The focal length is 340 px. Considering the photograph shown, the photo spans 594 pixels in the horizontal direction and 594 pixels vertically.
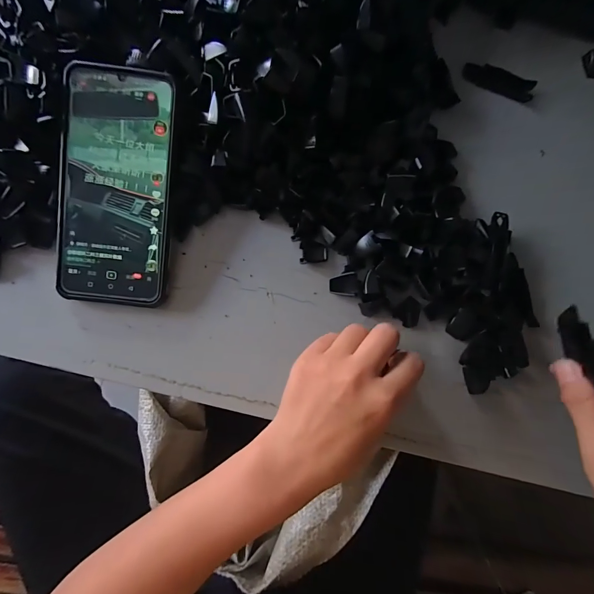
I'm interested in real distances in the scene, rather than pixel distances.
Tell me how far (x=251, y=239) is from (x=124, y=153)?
0.110 m

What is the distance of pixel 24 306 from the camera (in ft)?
0.874

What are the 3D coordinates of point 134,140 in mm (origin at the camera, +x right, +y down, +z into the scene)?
(-118, -114, 251)

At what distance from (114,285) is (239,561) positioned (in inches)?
12.34

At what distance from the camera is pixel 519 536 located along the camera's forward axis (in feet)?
1.761

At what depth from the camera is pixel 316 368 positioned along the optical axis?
226 millimetres

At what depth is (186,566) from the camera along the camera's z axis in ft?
0.716

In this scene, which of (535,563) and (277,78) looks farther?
(535,563)

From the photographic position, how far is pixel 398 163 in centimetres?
28.1

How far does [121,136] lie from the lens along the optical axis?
249 millimetres

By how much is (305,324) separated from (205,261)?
96 millimetres

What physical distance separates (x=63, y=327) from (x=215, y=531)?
0.609 feet

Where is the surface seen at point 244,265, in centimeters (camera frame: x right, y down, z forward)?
(-4.3, -2.6, 28.3)

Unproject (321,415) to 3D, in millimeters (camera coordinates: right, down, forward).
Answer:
(15, 73, 214)

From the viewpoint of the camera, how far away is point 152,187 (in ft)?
0.835

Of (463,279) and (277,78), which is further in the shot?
(463,279)

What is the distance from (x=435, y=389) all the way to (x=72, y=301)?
29.6 centimetres

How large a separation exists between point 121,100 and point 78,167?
2.26 inches

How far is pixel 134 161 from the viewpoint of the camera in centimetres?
25.3

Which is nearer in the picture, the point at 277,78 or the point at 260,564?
the point at 277,78

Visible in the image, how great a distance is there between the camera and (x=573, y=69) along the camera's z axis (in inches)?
13.25

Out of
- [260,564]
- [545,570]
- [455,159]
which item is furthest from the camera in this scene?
[545,570]

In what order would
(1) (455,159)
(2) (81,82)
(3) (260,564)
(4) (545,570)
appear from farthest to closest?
(4) (545,570) > (3) (260,564) > (1) (455,159) > (2) (81,82)
